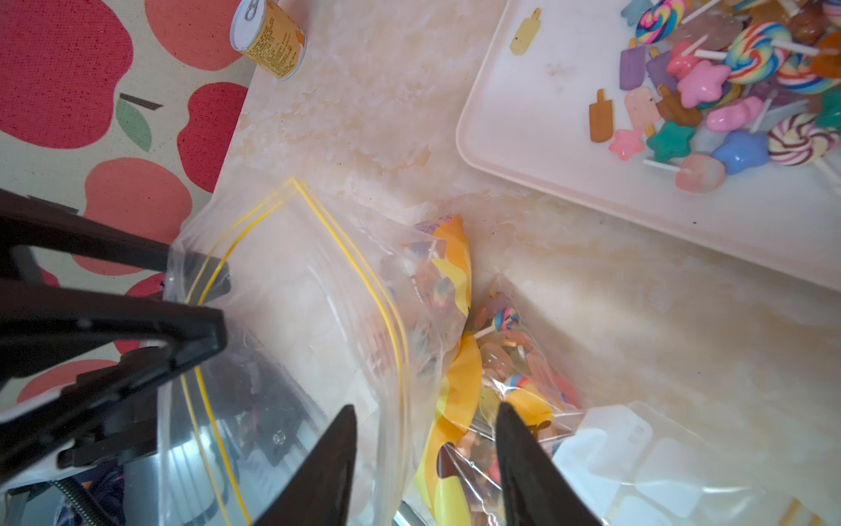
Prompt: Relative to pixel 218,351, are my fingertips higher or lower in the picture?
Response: Lower

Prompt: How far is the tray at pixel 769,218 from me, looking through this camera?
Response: 0.171 m

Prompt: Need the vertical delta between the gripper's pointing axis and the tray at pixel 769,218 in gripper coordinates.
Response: Up by 0.029 m

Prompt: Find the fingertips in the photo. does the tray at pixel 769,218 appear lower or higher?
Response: Higher

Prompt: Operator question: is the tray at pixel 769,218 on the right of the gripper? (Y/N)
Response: Y

